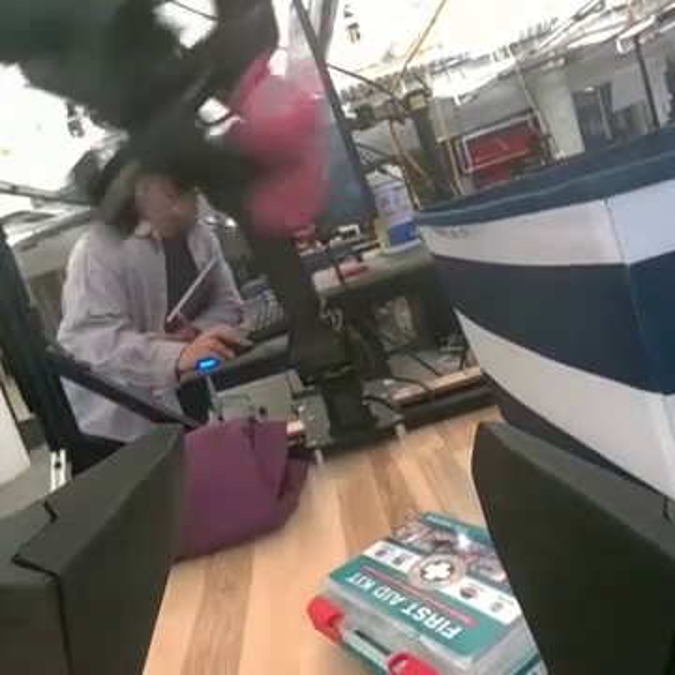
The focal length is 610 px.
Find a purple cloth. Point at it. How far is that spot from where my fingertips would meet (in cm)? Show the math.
Where the fingertips would meet: at (331, 443), depth ≈ 10.9 cm
Purple cloth: at (242, 475), depth ≈ 64.8 cm
Forward = object depth - fingertip depth = 64.8 - 10.9 = 53.9 cm
Right of the fingertips ≈ -4.2 cm
Down from the fingertips ≈ 12.6 cm
Total distance = √(forward² + right² + down²) = √(53.9² + (-4.2)² + 12.6²) = 55.5 cm
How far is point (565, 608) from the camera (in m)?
0.079
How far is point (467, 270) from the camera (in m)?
0.466
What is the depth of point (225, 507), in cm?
62.9
